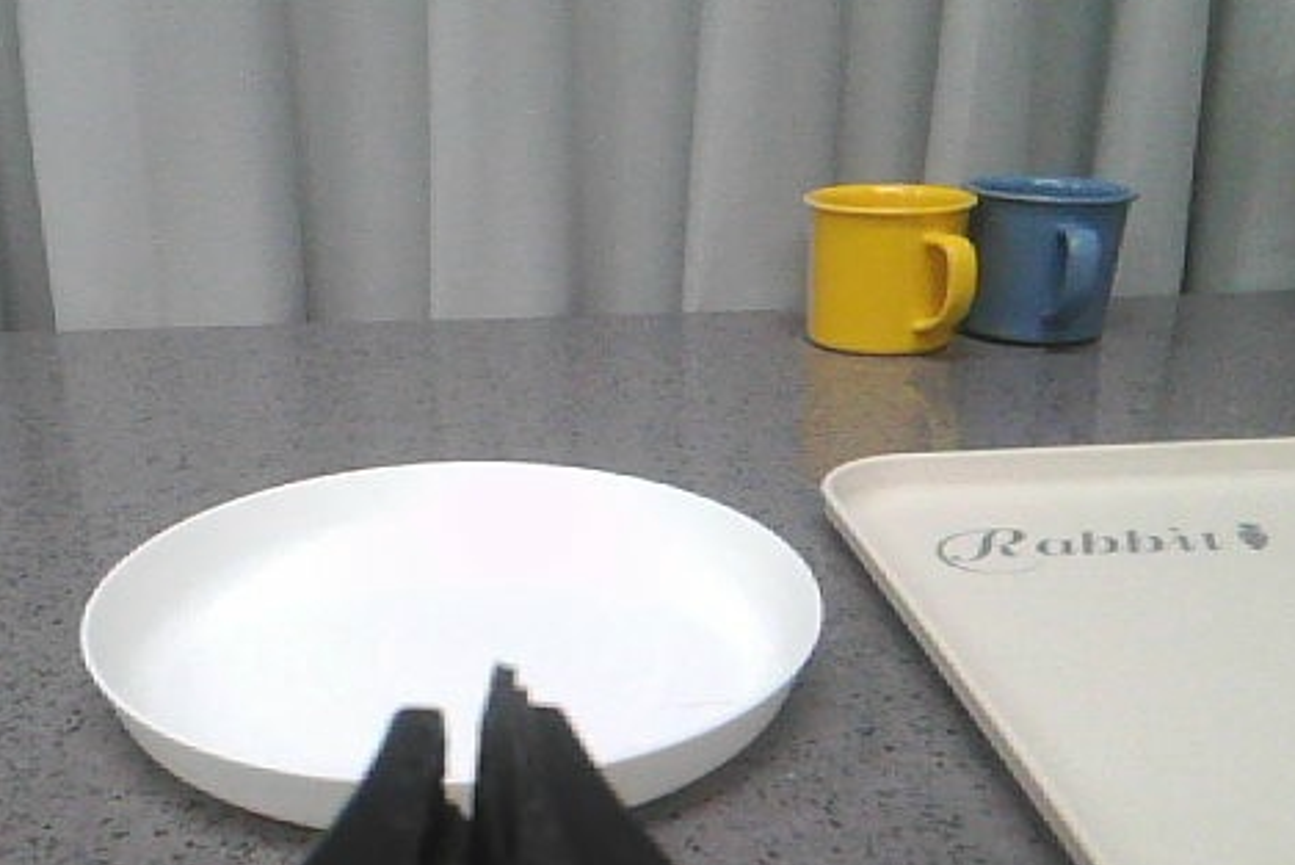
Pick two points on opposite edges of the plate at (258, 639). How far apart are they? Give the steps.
Actual size ≈ 17.6 cm
Edges: (88, 664), (818, 613)
Size in pixels = √((818 − 88)² + (664 − 613)²) = 732 px
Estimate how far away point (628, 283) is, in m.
0.729
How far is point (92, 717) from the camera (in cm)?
33.4
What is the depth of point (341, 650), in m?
0.361
